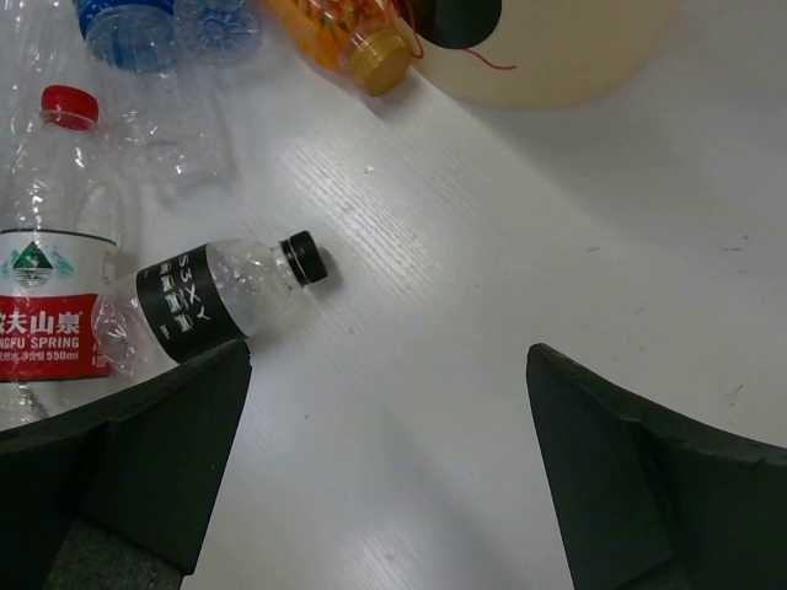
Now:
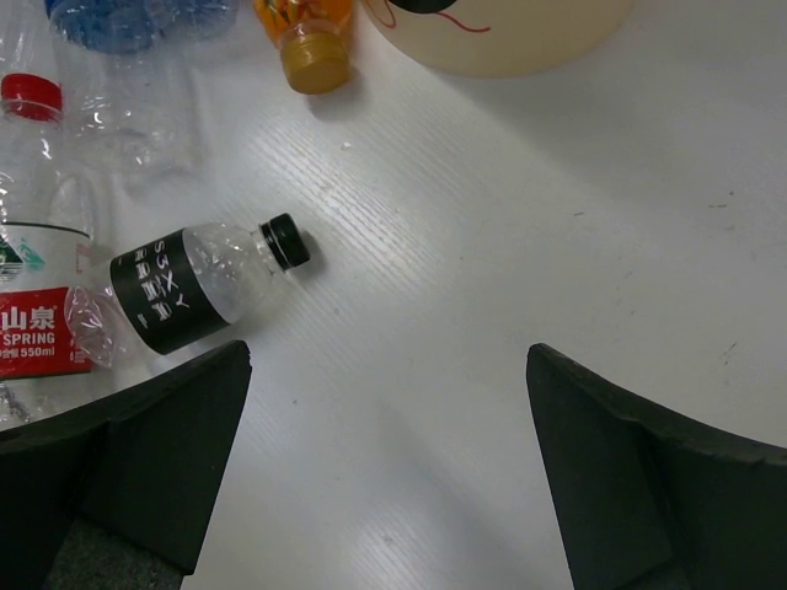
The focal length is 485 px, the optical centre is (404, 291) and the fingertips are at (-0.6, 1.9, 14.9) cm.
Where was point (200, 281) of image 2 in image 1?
[221, 295]
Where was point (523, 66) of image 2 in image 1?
[545, 102]
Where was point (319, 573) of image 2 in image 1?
[320, 586]
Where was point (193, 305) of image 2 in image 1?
[214, 318]
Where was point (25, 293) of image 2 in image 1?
[53, 298]
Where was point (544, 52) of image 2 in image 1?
[566, 90]
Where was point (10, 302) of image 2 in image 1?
[39, 307]
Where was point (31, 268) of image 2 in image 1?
[60, 274]
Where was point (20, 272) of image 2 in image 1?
[50, 277]
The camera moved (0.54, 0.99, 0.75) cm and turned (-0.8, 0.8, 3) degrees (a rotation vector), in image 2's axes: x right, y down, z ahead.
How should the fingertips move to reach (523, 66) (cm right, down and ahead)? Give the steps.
Same point in image 1: (545, 102)
Lens distortion: small
With the camera's turn undone = (545, 102) rotated by (0.8, -0.8, -3) degrees = (528, 88)
Shift in y = 88 - 66 = 22 px
Pixels from centre = 88 - 291 = -203 px
Depth = (focal length * move down - pixels from centre * move ahead) / shift = (485 * 0.99 - (-203) * 0.75) / 22 = (480.15 - (-152.25)) / 22 = 632.4 / 22 = 28.7 cm
Right of the camera = (x - centre x) * depth / focal length = (523 - 404) * 28.7 / 485 = 7.0 cm
Down from the camera = (y - centre y) * depth / focal length = (66 - 291) * 28.7 / 485 = -13.3 cm
From the fingertips = (right, down, depth) - fingertips = (7.0, -13.3, 28.7) - (-0.6, 1.9, 14.9) = (7.6, -15.2, 13.8) cm
Between the fingers? no
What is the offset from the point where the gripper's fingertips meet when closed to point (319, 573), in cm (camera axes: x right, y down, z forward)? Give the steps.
Same point in image 1: (320, 586)
Lens distortion: small, but the shift is too small to rely on once the turn is undone
Depth ~ 28.9 cm
Right of the camera ~ -5.2 cm
Down from the camera ~ 17.0 cm
From the fingertips = (right, down, depth) - fingertips = (-5.2, 17.0, 28.9) - (-0.6, 1.9, 14.9) = (-4.6, 15.1, 14.0) cm
Between the fingers? no
